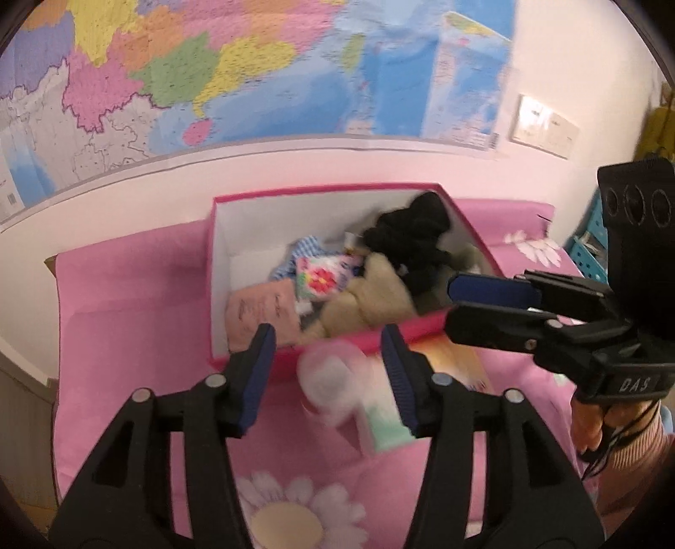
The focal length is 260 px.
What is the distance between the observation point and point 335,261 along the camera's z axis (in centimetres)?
27.3

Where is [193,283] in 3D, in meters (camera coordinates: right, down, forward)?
(-0.176, 0.023, 0.307)

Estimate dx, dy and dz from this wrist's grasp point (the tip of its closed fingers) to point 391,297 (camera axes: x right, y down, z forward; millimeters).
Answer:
(53, -9, 76)

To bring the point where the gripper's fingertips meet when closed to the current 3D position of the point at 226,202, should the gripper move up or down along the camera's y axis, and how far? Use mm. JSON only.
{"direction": "up", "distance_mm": 102}

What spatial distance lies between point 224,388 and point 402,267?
19.1 centimetres

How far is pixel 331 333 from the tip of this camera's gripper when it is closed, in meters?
0.091

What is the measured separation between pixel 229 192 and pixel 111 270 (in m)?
0.210

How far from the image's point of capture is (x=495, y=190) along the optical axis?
38.6cm

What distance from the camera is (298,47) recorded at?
7.32 inches

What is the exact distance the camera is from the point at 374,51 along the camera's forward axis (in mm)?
200

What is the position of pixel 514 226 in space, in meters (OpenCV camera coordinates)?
(0.391, -0.081, 0.436)

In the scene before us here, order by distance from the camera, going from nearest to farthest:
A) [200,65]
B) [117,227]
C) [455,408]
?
[455,408] → [200,65] → [117,227]

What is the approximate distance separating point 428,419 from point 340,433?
0.180m

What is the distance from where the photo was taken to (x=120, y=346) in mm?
233

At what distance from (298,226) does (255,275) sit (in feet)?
0.257

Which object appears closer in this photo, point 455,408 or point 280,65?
point 455,408

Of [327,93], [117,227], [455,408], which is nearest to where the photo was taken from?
[455,408]

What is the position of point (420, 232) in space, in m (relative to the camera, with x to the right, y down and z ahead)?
(0.084, -0.030, 0.224)

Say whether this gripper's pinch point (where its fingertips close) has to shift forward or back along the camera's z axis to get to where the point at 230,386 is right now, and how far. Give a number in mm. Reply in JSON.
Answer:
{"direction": "back", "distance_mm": 60}

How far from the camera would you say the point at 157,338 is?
249 mm

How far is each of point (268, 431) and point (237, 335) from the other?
0.310 feet

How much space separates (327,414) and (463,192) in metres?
0.388

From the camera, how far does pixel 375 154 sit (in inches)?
11.93

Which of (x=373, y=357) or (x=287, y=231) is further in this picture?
(x=287, y=231)

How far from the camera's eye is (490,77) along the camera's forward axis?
0.749ft

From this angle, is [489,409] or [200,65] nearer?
[489,409]

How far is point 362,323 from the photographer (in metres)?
0.213
